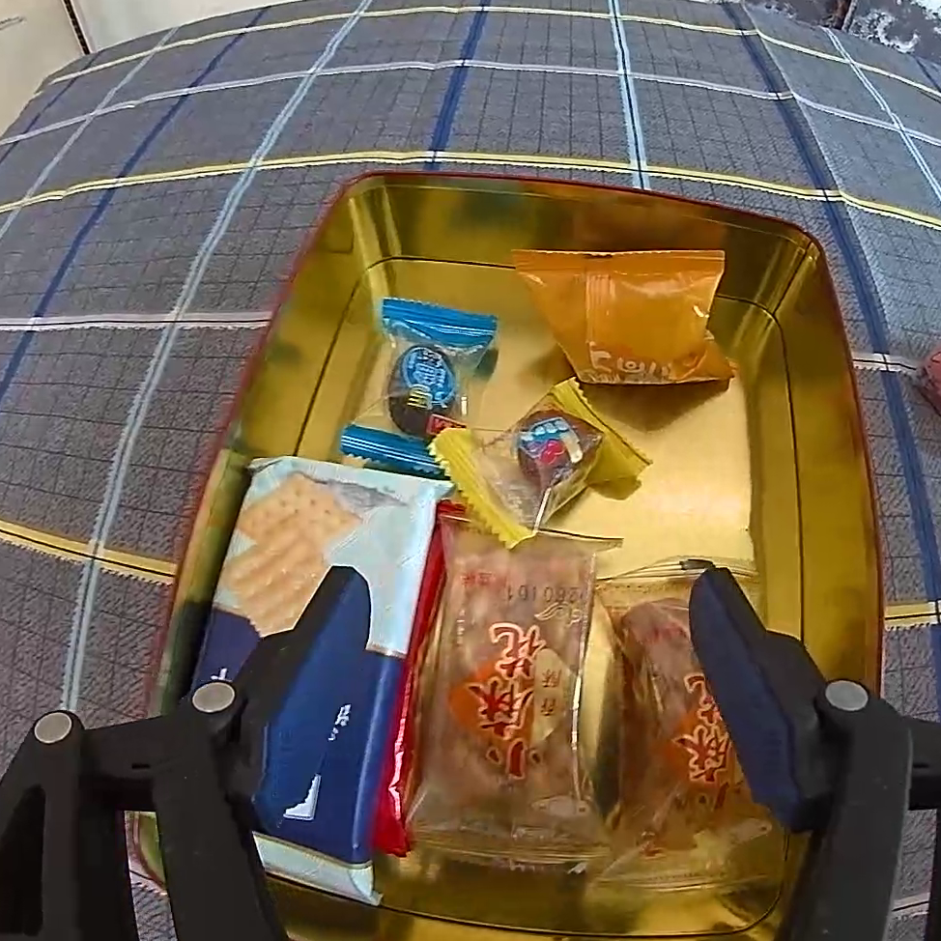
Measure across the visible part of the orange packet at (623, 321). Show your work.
Real span: about 4.4 cm
Opposite edges: (623, 251), (623, 384)
Span in the image = 384 - 251 = 133 px
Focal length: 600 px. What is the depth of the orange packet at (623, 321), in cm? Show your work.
Depth = focal length * real span / span in the image = 600 * 4.4 / 133 = 19.8 cm
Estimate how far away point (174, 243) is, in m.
0.251
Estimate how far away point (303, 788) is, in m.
0.072
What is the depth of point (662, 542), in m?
0.187
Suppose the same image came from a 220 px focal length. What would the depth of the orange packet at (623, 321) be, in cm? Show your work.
Depth = focal length * real span / span in the image = 220 * 4.4 / 133 = 7.3 cm
